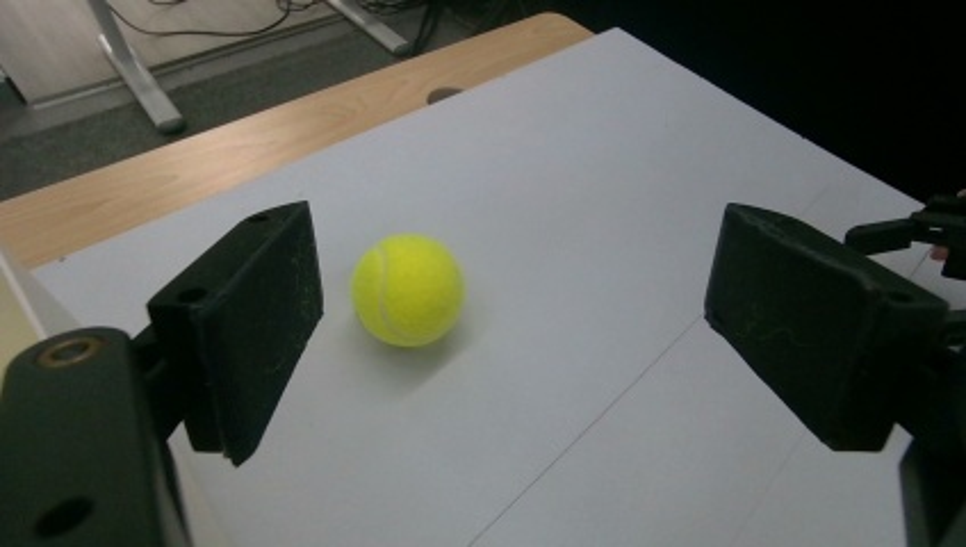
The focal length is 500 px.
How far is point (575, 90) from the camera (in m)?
0.512
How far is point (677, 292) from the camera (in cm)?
36.5
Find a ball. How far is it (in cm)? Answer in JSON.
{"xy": [406, 288], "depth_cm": 26.6}
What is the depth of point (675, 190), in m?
0.436
